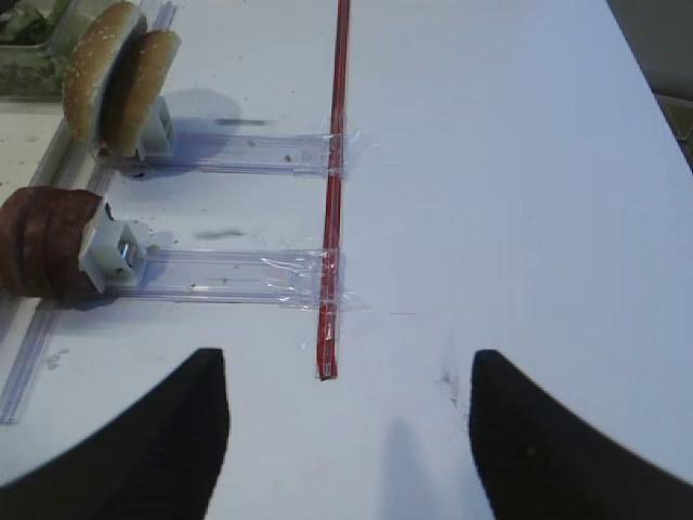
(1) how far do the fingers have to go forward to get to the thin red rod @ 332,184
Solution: 27.4 centimeters
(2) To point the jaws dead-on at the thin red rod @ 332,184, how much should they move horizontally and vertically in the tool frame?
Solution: left: 1.0 centimeters, then down: 2.7 centimeters
